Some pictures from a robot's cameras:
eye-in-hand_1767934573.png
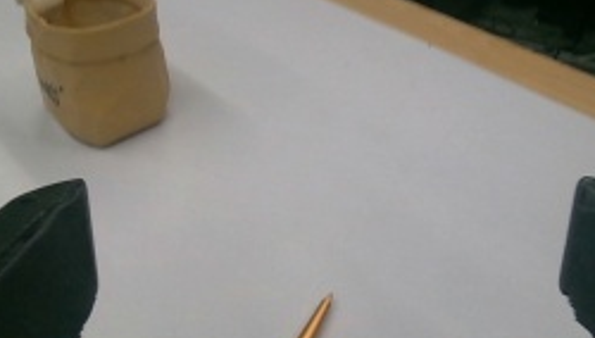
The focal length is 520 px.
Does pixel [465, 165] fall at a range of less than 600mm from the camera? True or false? true
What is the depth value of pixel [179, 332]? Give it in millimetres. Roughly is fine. approximately 220mm
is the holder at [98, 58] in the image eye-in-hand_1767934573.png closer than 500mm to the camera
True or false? true
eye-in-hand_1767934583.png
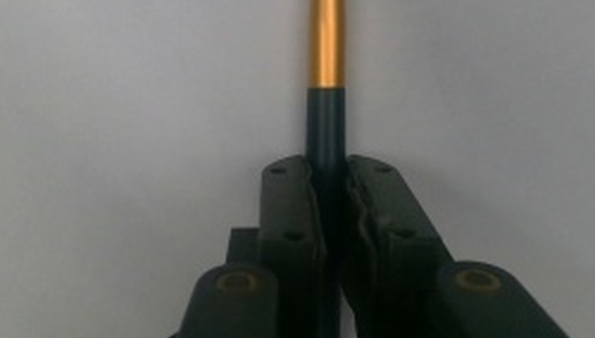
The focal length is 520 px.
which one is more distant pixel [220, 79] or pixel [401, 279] pixel [220, 79]
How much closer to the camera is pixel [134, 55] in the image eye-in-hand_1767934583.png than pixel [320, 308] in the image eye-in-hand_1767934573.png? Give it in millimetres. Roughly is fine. 125mm
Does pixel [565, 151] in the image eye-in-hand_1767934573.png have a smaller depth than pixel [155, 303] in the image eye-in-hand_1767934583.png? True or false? false
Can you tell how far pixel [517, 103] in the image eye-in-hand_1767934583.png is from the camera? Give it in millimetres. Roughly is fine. approximately 109mm
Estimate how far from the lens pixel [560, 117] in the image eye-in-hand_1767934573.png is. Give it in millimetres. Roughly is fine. approximately 362mm
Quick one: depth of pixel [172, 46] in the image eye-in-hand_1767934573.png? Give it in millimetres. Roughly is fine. approximately 403mm
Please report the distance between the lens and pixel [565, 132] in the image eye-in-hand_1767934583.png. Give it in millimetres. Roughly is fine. approximately 110mm
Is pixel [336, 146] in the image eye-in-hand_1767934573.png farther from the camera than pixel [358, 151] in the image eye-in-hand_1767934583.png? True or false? true
